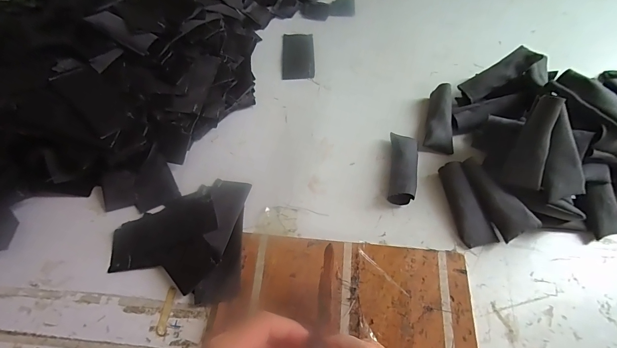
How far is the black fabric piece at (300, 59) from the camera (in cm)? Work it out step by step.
Opposite edges: (298, 34), (298, 79)
Physical span ~ 8.1 cm
Span in pixels = 79 - 34 = 45 px
Focal length ~ 310 px
Depth = focal length * physical span / span in pixels = 310 * 8.1 / 45 = 55.8 cm
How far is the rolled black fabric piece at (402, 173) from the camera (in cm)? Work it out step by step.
Opposite edges: (404, 136), (401, 205)
Physical span ~ 9.3 cm
Span in pixels = sqrt((404 - 401)**2 + (205 - 136)**2) = 69 px
Depth = focal length * physical span / span in pixels = 310 * 9.3 / 69 = 41.8 cm
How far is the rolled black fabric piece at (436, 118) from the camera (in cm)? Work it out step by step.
Opposite edges: (441, 83), (441, 153)
Physical span ~ 10.2 cm
Span in pixels = 153 - 83 = 70 px
Depth = focal length * physical span / span in pixels = 310 * 10.2 / 70 = 45.2 cm
